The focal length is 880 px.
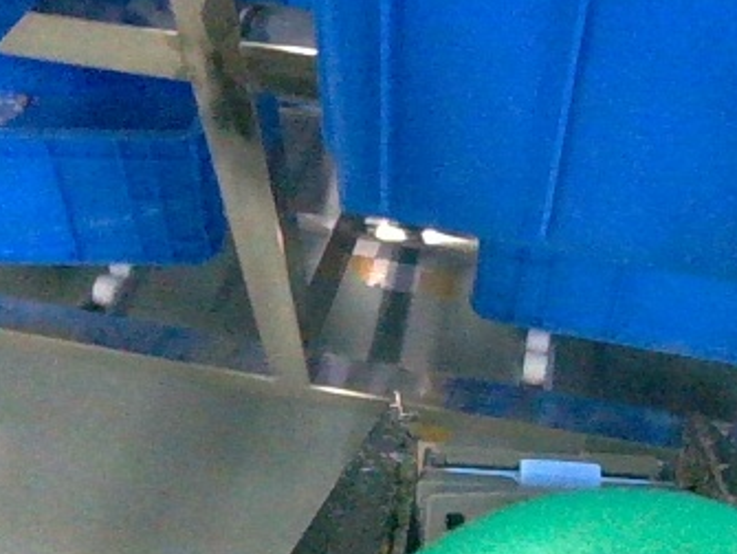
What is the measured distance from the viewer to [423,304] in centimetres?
120.3

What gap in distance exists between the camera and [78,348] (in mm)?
892

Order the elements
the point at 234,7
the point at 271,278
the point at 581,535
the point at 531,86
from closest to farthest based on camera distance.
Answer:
the point at 581,535
the point at 531,86
the point at 234,7
the point at 271,278

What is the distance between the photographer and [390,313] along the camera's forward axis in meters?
1.198

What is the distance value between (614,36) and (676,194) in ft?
0.242

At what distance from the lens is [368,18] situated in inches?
12.14

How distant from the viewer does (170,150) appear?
2.757ft

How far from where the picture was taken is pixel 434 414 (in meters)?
0.832

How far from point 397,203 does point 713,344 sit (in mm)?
577

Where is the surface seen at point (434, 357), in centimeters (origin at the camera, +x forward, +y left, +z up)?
(115.0, -8.9, -10.4)

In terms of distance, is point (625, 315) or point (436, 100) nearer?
point (436, 100)

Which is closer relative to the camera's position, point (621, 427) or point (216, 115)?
point (216, 115)

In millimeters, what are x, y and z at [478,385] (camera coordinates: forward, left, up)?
(844, -107, -104)

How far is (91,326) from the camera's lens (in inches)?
35.32

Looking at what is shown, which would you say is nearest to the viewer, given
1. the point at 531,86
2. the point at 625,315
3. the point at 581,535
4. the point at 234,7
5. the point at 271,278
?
the point at 581,535

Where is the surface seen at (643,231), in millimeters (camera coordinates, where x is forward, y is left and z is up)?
(345, -111, 18)

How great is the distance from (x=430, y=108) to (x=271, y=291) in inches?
16.49

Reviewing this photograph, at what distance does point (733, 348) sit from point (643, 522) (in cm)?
83.9

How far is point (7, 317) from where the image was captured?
0.911 meters

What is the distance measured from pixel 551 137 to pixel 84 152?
62.1 centimetres

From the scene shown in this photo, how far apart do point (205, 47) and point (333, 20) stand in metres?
0.219

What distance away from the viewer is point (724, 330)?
0.823 m

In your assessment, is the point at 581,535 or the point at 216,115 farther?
the point at 216,115
